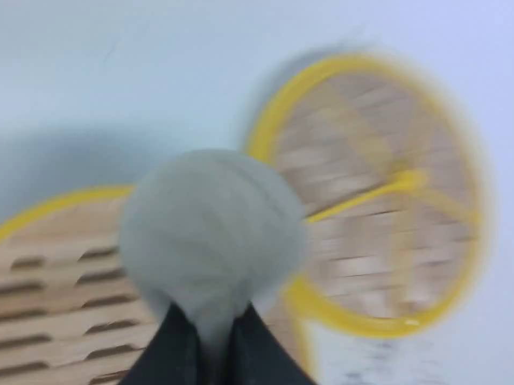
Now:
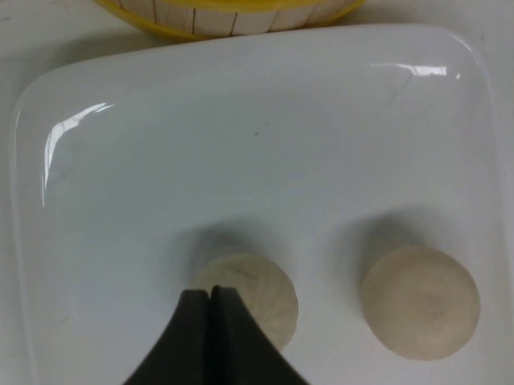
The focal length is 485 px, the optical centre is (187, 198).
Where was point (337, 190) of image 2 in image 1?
out of view
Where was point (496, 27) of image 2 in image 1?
out of view
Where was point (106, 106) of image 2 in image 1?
out of view
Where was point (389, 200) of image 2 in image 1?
out of view
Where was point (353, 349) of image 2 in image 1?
out of view
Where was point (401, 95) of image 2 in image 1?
out of view
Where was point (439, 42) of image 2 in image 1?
out of view
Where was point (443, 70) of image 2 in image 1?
out of view
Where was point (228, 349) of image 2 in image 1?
on the gripper
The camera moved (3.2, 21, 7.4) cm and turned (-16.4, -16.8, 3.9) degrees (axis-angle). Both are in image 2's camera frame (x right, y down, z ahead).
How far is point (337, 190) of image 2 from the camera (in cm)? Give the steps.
Same point in image 1: out of view, so can't triangulate
Depth ~ 25.7 cm
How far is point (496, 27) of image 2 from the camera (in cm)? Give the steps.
Same point in image 1: out of view, so can't triangulate
Depth ~ 26.3 cm
